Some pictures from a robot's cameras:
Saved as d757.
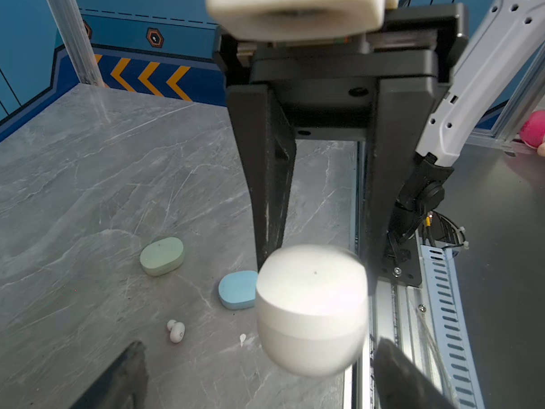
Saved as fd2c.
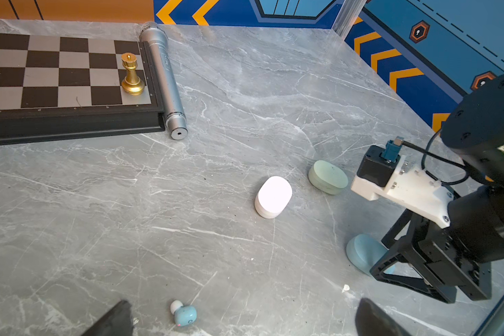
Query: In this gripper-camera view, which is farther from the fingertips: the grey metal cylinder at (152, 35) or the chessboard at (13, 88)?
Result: grey metal cylinder
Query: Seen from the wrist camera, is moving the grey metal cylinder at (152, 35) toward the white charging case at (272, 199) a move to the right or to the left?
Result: right
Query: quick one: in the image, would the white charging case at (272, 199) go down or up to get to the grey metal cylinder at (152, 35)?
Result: up
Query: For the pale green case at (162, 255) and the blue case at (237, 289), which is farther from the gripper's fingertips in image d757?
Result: pale green case
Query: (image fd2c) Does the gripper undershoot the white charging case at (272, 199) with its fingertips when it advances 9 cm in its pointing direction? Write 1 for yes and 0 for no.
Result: 1
